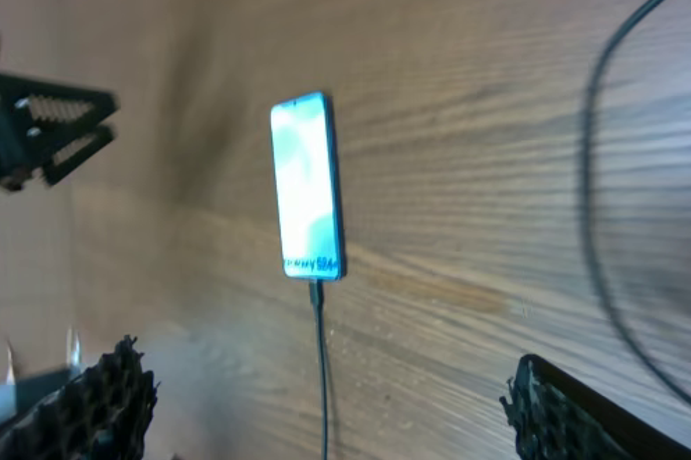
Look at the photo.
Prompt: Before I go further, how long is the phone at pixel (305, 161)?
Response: approximately 157 mm

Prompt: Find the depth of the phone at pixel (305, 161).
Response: approximately 393 mm

